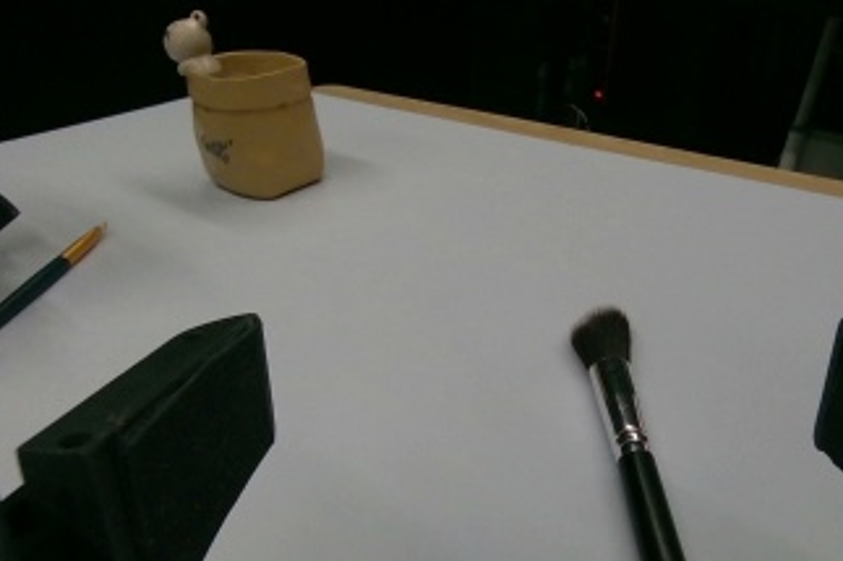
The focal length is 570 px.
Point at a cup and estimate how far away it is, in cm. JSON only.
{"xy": [257, 131], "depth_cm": 34.6}
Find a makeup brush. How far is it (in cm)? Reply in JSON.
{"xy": [601, 332], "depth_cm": 22.1}
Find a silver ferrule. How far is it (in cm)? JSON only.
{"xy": [609, 377], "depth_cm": 20.4}
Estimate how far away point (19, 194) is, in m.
0.379
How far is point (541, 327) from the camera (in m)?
0.251
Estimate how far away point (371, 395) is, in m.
0.215
